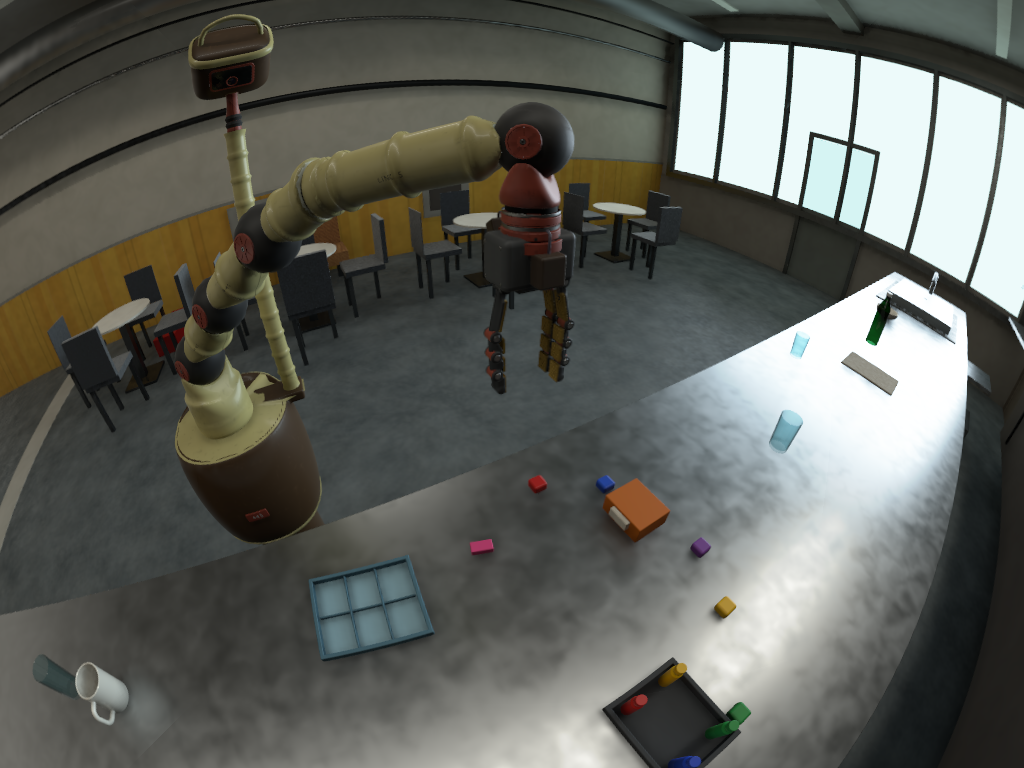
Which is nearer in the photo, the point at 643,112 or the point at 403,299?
the point at 403,299

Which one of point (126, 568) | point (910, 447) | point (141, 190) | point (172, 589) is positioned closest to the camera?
point (172, 589)

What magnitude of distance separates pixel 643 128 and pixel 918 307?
653.7 centimetres

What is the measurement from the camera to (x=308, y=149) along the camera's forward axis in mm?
4286

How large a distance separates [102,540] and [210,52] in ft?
9.834

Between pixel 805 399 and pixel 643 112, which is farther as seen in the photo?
pixel 643 112

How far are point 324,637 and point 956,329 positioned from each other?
4193 millimetres

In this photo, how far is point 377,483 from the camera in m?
2.259

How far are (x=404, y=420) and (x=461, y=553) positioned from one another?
6.830 ft

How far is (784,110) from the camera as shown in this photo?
451.9 centimetres

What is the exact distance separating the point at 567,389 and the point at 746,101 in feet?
21.478

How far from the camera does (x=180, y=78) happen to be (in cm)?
278.5

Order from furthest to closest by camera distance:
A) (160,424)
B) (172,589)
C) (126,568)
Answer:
(160,424), (126,568), (172,589)

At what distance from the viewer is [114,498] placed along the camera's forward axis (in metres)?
1.880

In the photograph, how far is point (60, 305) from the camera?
308.1 cm

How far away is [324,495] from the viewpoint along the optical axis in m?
2.158

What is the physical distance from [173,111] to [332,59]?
2185 mm

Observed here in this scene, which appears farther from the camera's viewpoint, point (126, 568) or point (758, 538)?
point (126, 568)

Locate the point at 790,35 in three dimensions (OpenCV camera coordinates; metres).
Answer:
(4.538, -5.679, 3.745)

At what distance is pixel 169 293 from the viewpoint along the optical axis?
13.558 feet

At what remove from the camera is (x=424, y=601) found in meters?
0.656

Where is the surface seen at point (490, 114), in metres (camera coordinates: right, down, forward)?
(-0.326, -4.088, 5.245)

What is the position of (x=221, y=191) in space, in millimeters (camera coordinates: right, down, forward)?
(-3773, -2500, 3933)
